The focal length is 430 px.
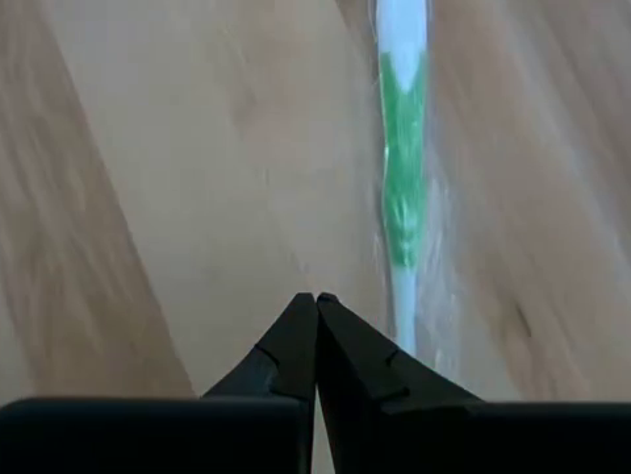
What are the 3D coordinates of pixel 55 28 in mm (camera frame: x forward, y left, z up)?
(129, 84, 67)

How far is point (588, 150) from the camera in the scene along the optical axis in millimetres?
128

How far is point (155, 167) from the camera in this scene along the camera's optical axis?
4.97 inches

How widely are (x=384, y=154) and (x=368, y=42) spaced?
34 mm

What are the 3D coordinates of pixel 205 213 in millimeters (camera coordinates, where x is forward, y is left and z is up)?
(125, 33, 7)

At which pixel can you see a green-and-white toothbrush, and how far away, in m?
[402,171], 0.127 m

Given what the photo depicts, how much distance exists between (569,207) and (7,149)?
0.559 feet

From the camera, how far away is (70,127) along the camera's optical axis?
12.7 cm

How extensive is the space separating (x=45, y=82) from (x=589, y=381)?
18.4 centimetres

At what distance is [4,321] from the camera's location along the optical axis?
12.2cm

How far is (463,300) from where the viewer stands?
0.407ft

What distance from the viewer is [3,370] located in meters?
0.12

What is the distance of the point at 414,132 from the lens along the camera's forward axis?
128 millimetres

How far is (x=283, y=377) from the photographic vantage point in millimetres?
64

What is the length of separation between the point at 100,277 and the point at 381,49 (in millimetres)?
109
